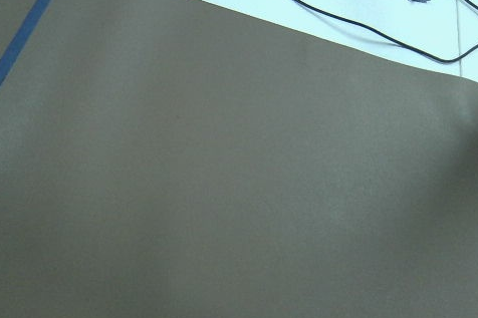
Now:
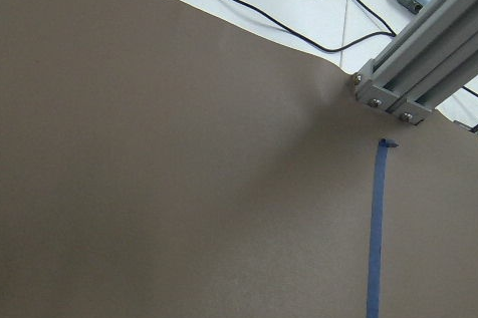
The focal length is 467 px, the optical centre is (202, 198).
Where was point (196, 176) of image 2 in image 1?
[352, 223]
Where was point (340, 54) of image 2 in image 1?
[459, 63]
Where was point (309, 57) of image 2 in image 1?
[447, 78]
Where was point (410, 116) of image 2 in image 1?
out of view
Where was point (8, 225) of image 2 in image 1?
[174, 293]
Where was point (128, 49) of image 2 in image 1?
[262, 92]
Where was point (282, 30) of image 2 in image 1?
[395, 45]
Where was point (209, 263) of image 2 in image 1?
out of view
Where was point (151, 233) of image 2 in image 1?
[316, 292]
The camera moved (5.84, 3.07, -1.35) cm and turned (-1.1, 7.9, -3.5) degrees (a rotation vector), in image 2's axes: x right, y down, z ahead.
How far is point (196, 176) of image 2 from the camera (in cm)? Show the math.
Same point in image 1: (352, 223)
Lens distortion: small
With the camera's turn undone = (352, 223) rotated by (1.1, -7.9, 3.5) degrees = (282, 220)
Disparity in x = 282 - 196 = 86 px
Pixels from centre = 282 - 202 = 80 px
Depth = (focal length × move right - pixels from centre × move ahead) / disparity = (467 × 5.84 - 80 × (-1.35)) / 86 = (2727.28 - (-108)) / 86 = 2835.28 / 86 = 33.0 cm
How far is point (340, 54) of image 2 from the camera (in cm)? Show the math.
Same point in image 1: (459, 63)
Lens distortion: small
With the camera's turn undone = (459, 63) rotated by (1.1, -7.9, 3.5) degrees = (389, 75)
Disparity in x = 389 - 340 = 49 px
Pixels from centre = 389 - 202 = 187 px
Depth = (focal length × move right - pixels from centre × move ahead) / disparity = (467 × 5.84 - 187 × (-1.35)) / 49 = (2727.28 - (-252.45)) / 49 = 2979.73 / 49 = 60.8 cm
